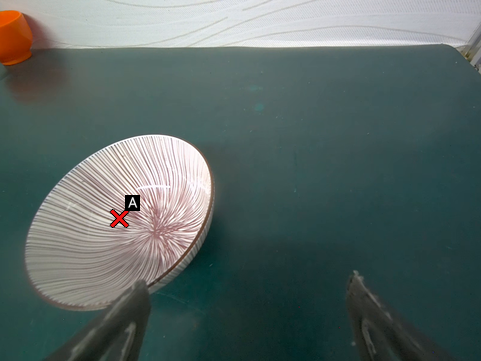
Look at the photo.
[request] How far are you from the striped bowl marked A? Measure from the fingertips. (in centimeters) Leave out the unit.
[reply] 14.3
